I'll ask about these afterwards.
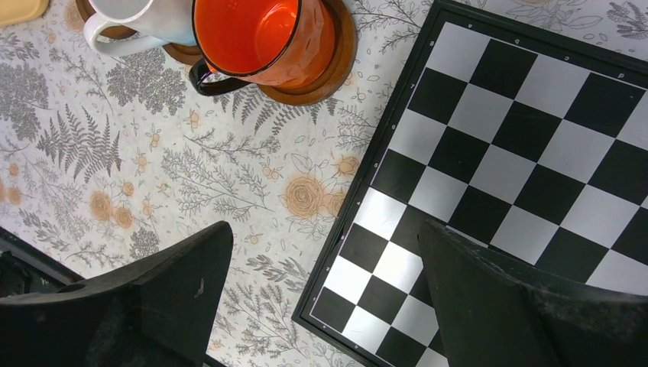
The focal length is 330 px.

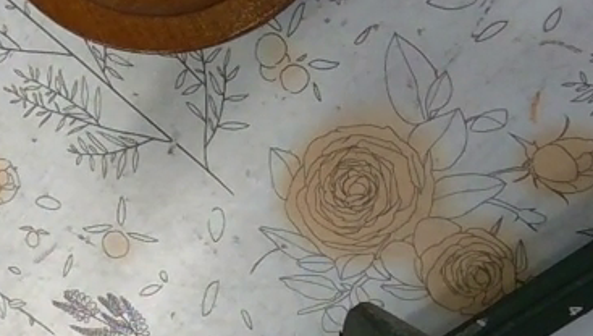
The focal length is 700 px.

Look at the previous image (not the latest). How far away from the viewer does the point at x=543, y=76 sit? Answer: The point at x=543, y=76 sits 9.4 in from the camera.
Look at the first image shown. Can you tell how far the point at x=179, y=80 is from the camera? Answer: Relative to the camera, the point at x=179, y=80 sits at a depth of 14.4 in.
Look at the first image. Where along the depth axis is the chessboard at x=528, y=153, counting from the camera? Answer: The distance from the camera to the chessboard at x=528, y=153 is 9.7 in.
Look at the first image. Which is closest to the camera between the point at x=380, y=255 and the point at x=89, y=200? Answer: Checking the point at x=380, y=255 against the point at x=89, y=200, the one with less depth is the point at x=380, y=255.
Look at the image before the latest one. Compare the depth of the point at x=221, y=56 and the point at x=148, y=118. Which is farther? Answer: Between the point at x=221, y=56 and the point at x=148, y=118, the more distant from the lens is the point at x=148, y=118.
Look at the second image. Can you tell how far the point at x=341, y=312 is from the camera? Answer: The scene depth at the point at x=341, y=312 is 8.7 in.
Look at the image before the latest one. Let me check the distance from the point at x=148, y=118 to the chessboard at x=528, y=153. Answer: The point at x=148, y=118 and the chessboard at x=528, y=153 sit about 15.4 in from each other.
